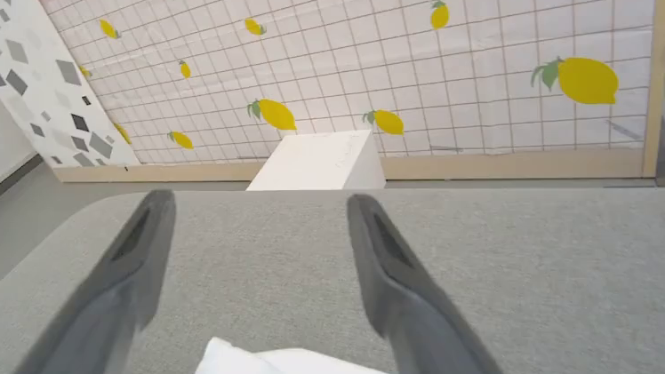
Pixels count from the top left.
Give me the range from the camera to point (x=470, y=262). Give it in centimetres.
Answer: Approximately 32.9 centimetres.
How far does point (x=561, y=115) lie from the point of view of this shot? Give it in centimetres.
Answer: Approximately 82.7 centimetres.
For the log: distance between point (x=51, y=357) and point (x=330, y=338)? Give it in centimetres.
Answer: I get 26.0 centimetres.
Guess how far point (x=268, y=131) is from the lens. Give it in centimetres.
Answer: About 107.7 centimetres.
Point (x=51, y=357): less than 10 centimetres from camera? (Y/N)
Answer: Y
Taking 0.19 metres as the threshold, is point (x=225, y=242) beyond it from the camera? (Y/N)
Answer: Y
